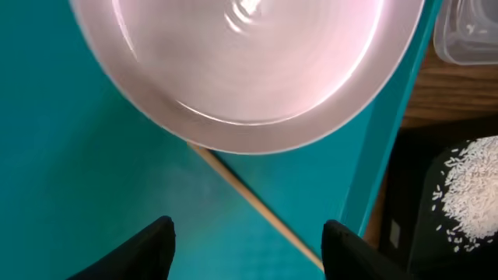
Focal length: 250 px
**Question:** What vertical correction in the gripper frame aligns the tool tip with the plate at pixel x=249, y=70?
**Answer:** up: 4.2 centimeters

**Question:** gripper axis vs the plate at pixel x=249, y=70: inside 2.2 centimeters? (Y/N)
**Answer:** N

